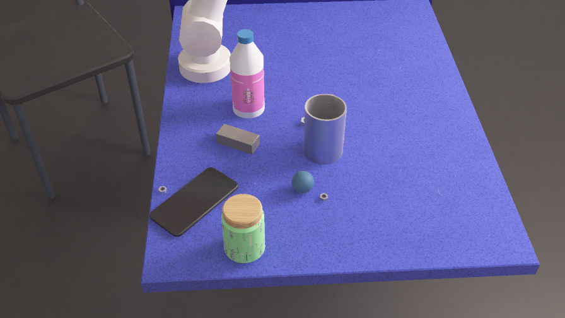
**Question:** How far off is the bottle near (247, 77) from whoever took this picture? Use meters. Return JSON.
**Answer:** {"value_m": 1.21}

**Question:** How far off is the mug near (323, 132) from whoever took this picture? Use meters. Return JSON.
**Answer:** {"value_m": 1.13}

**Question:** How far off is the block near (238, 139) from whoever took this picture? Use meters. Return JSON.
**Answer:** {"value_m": 1.20}

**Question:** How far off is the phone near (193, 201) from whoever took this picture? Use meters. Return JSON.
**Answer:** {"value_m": 1.11}

